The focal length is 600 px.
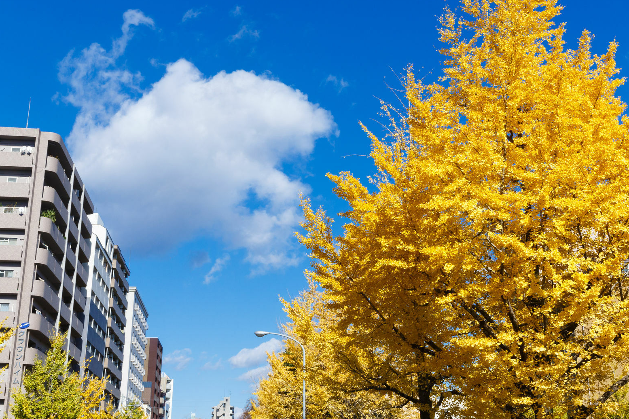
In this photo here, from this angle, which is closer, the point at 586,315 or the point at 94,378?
the point at 586,315

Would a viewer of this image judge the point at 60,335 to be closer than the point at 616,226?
No

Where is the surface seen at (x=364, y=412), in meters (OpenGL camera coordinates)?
(2.63, -10.66, -31.16)

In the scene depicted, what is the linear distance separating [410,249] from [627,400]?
133 feet

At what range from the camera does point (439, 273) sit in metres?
11.2

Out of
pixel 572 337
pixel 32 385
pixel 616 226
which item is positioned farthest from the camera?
pixel 32 385

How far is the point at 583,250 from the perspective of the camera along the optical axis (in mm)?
10399

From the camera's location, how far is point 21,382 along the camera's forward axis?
49.7m

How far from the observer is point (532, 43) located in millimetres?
12103

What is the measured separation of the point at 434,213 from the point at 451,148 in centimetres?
131

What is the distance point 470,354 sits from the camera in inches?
448

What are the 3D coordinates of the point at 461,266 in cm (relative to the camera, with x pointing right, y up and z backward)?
(247, -96, -995)

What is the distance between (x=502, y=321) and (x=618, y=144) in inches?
155

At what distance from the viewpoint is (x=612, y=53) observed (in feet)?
38.4

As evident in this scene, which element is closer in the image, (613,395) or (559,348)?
(559,348)

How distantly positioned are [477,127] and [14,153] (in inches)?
2151

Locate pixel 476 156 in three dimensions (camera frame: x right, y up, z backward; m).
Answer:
(2.82, 0.92, -10.30)

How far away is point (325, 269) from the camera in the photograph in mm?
14594

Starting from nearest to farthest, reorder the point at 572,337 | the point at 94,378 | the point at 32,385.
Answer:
the point at 572,337, the point at 32,385, the point at 94,378

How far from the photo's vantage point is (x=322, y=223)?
15085 mm

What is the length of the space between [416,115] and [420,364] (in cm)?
533

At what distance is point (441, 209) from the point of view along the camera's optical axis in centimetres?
1007

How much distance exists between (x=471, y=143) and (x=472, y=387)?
4760mm
